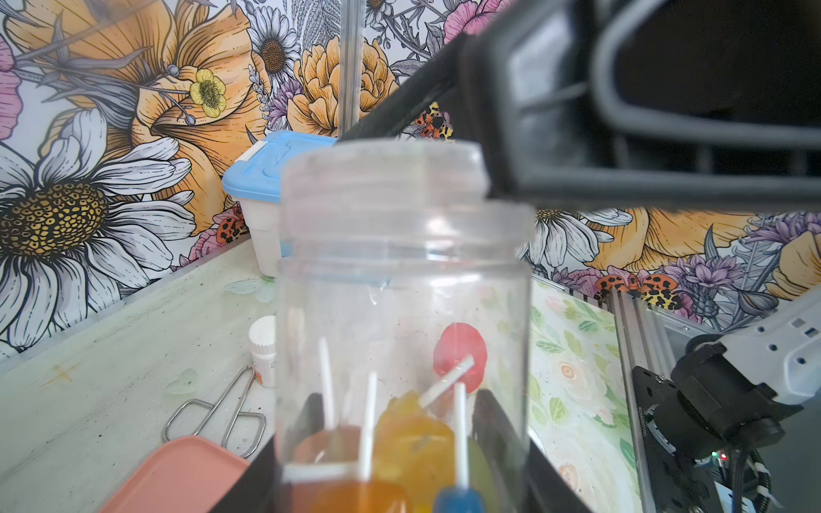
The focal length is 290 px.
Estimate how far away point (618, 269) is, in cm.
63.2
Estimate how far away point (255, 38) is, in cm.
50.6
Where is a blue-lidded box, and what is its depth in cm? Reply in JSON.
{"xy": [252, 182], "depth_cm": 40.3}
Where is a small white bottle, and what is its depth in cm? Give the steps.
Location: (263, 328)
Opposite edges: (262, 317), (262, 385)
Span in pixels = 385 − 317 = 68 px
True span ≈ 8.8 cm
Distance = focal length × true span ÷ span in pixels = 290 × 8.8 ÷ 68 = 37.5 cm
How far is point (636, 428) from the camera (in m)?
0.40
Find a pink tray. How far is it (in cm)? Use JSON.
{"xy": [189, 473], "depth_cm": 29.4}
